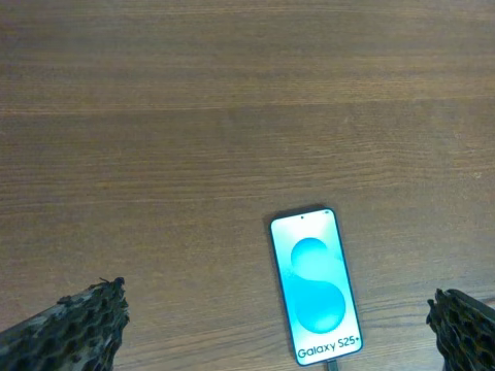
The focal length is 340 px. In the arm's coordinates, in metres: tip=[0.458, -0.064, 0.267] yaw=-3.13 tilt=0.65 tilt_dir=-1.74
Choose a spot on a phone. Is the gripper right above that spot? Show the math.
Phone: at (318, 294)
Going straight down, the gripper lands at: (247, 262)
Offset right in the picture ≈ 0.077 m
Offset up in the picture ≈ -0.032 m
Picture right, in the arm's axes = (cos(yaw), sin(yaw)) = (cos(-3.13), sin(-3.13)) = (-1.000, -0.012)
Picture up, in the arm's axes = (-sin(yaw), cos(yaw)) = (0.012, -1.000)
Move = offset right × picture right + offset up × picture up = 0.077 × (-1.000, -0.012) + (-0.032) × (0.012, -1.000) = (-0.077, 0.031) m
Goal = tip + move = (0.458, -0.064) + (-0.077, 0.031) = (0.381, -0.033) m
Length of the move = √((-0.077)² + 0.031²) = 0.083 m
Lined up (within 0.02 m)? 0.083 ≥ 0.02, so no
